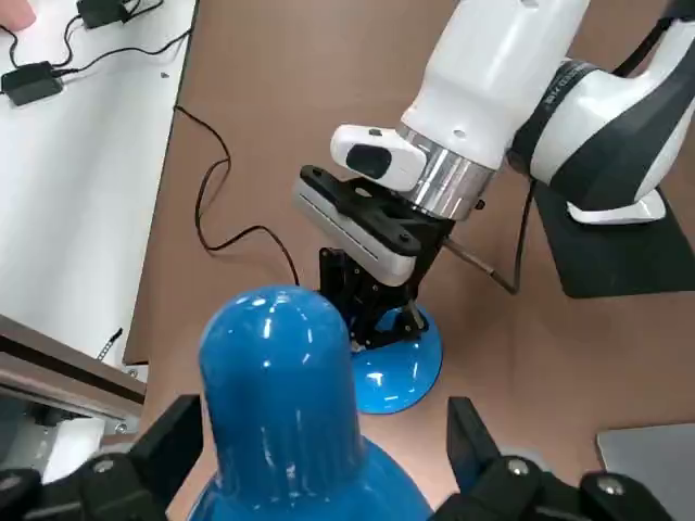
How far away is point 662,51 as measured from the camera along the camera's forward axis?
291 mm

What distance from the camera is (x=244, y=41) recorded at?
0.770 meters

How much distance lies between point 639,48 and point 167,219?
554 millimetres

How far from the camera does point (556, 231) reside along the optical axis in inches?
20.56

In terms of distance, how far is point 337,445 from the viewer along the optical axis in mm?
137

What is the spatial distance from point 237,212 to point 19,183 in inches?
14.74

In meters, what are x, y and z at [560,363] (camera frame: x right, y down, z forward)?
(0.225, 0.103, 0.447)

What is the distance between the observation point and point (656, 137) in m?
0.287

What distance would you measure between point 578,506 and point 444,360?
1.232 ft

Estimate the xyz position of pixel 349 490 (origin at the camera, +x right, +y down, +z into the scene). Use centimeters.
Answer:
(0.0, 7.5, 14.1)

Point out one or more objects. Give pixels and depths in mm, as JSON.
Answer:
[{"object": "glossy blue lampshade", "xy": [285, 403], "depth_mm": 128}]

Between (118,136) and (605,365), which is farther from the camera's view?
(118,136)

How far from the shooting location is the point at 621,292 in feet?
1.569

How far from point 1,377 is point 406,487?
0.292 m

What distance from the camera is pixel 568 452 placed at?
405 mm

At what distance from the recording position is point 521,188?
0.563 m

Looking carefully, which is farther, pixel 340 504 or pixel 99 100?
pixel 99 100

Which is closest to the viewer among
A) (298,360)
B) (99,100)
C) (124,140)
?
(298,360)
